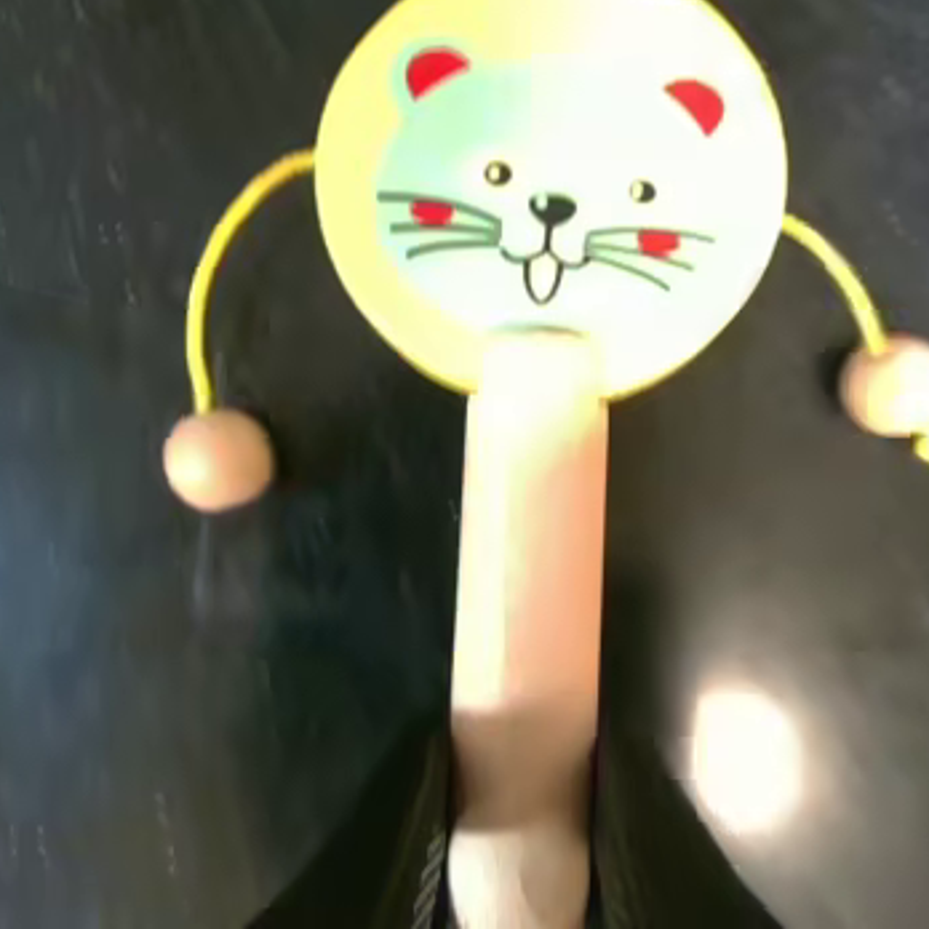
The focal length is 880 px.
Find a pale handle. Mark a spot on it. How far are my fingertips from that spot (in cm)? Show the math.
Where the fingertips would meet: pixel (524, 766), depth: about 9.7 cm
Pale handle: pixel (529, 604), depth: about 8.5 cm
Forward = object depth - fingertip depth = 8.5 - 9.7 = -1.2 cm
Right of the fingertips: about 0.0 cm
Down from the fingertips: about -2.0 cm
Straight-line distance = sqrt(forward^2 + right^2 + down^2) = sqrt((-1.2)^2 + 0.0^2 + (-2.0)^2) = 2.3 cm
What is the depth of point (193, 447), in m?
0.099
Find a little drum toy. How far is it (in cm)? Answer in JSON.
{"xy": [545, 164], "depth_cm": 8.7}
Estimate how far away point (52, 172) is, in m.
0.105
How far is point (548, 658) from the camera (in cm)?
8.5
